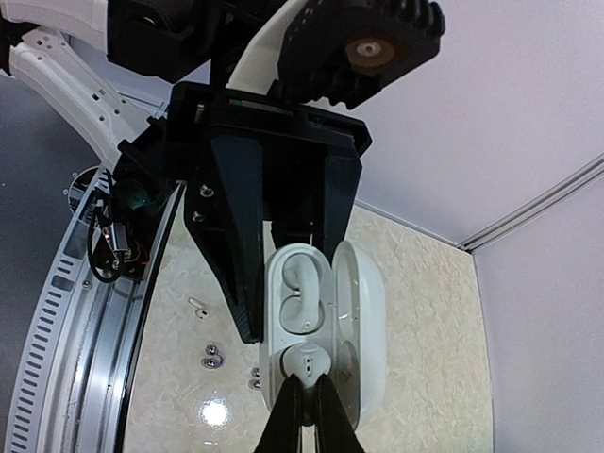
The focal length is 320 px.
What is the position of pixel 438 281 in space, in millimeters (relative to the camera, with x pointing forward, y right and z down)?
(645, 290, 121)

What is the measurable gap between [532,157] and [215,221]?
653 millimetres

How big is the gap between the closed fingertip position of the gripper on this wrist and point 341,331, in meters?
0.023

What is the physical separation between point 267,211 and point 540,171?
671 mm

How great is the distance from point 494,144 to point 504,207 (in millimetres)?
224

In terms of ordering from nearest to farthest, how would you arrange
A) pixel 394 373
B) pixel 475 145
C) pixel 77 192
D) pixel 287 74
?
pixel 287 74, pixel 77 192, pixel 394 373, pixel 475 145

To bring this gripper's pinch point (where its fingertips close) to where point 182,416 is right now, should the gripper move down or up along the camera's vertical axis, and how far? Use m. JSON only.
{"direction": "down", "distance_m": 0.170}

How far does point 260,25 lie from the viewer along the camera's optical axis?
0.154 metres

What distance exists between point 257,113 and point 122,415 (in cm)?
35.2

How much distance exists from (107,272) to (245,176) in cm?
32.3

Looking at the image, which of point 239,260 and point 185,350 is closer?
point 239,260

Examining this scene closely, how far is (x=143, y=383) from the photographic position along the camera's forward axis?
30.9 centimetres

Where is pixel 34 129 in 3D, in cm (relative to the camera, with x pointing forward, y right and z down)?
(36.0, -41.3, -14.7)

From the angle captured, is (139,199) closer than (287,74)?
No

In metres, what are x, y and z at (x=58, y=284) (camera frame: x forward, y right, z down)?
(0.304, -0.294, 0.071)

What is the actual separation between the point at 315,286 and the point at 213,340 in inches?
12.51

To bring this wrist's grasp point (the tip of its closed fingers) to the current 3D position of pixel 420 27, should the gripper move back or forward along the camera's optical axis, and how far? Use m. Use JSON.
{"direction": "back", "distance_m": 0.019}

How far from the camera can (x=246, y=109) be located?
12.6 centimetres

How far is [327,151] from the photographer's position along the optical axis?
13.5 centimetres

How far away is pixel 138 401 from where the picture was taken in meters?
0.295

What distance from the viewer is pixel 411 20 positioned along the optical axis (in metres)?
0.072

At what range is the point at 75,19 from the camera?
175mm

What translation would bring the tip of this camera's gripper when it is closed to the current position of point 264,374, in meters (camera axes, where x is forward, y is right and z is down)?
(0.008, -0.014, -0.002)

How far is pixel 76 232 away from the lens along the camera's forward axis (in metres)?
0.344

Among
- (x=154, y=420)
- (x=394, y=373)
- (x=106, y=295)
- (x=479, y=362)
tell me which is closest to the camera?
(x=154, y=420)

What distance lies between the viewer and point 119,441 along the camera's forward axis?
0.856ft

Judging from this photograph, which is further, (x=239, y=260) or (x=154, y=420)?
(x=154, y=420)
